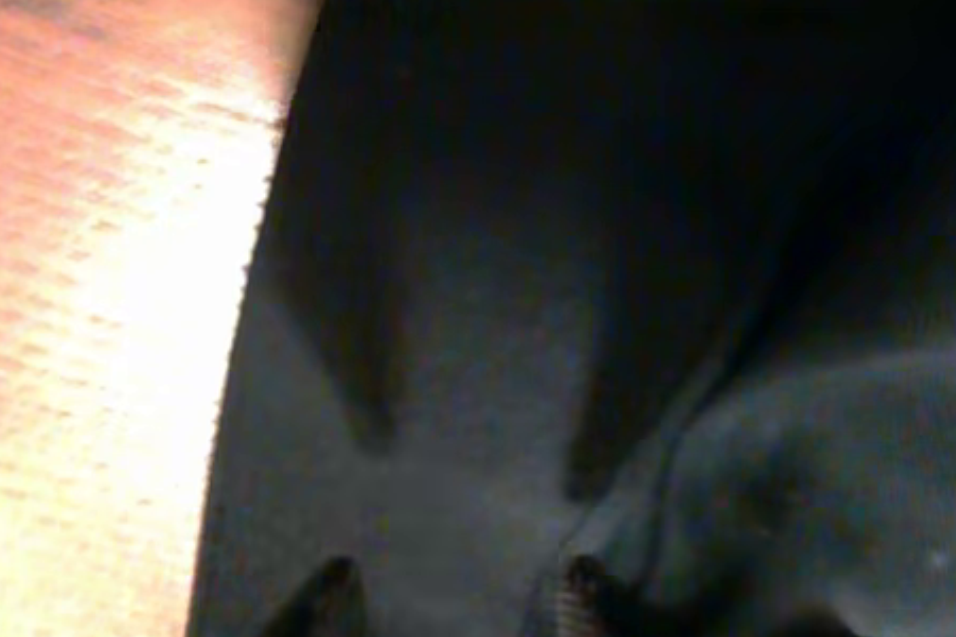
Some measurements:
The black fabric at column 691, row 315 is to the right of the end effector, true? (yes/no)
yes
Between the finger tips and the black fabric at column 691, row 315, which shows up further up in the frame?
the black fabric at column 691, row 315
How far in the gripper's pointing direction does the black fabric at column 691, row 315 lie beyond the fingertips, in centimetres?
about 1.5 cm
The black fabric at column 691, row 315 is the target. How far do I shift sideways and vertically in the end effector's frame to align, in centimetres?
3.2 cm right; 3.5 cm up
